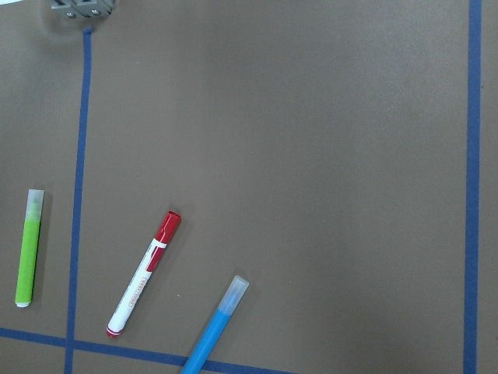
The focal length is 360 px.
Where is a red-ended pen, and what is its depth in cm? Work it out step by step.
Location: (166, 230)
Opposite edges: (110, 336), (176, 212)
Span in the image = √((176 − 110)² + (336 − 212)²) = 140 px
Actual span ≈ 14.5 cm
Distance from the camera = focal length × actual span ÷ span in the image = 360 × 14.5 ÷ 140 = 37.3 cm
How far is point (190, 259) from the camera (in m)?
0.369
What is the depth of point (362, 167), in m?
0.334
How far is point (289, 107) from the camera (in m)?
0.355
